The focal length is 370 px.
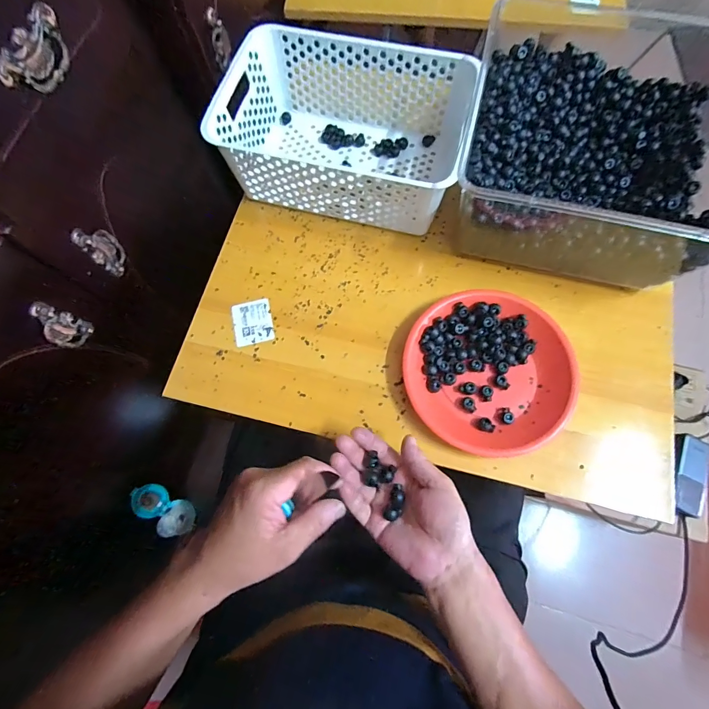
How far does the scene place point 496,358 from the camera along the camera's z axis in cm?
43.7

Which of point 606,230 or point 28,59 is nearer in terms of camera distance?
point 28,59

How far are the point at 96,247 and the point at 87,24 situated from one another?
0.763 ft

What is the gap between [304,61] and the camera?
51.4 centimetres

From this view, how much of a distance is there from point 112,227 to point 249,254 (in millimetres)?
193

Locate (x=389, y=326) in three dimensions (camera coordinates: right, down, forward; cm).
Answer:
(4.4, -3.6, 47.4)

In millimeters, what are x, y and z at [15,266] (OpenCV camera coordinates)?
(-359, -93, 390)

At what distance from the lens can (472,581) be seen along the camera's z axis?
314mm

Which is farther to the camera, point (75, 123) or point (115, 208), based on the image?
point (115, 208)

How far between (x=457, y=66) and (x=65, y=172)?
48.7 centimetres

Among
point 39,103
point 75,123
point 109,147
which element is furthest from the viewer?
point 109,147

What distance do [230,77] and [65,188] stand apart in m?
0.24

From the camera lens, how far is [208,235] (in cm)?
70.1

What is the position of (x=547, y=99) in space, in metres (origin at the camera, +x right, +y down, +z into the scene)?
(0.247, -0.327, 0.473)

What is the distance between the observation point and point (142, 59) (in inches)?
18.25

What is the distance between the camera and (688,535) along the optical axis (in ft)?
2.04

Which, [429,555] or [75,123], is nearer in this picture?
[429,555]

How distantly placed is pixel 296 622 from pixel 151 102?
64.9 centimetres

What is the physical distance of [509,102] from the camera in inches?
17.95

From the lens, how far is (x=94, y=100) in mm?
424

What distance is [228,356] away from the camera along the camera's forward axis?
47.1 centimetres

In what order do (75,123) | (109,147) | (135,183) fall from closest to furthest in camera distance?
(75,123)
(109,147)
(135,183)

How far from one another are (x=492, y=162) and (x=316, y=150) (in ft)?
0.87
